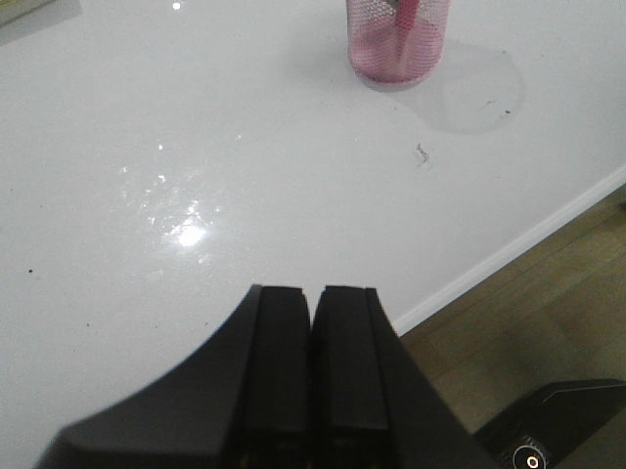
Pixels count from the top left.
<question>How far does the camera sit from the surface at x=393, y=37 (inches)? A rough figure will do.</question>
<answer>Roughly 14in</answer>
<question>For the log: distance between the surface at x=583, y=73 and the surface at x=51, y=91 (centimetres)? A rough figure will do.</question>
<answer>Roughly 47cm</answer>
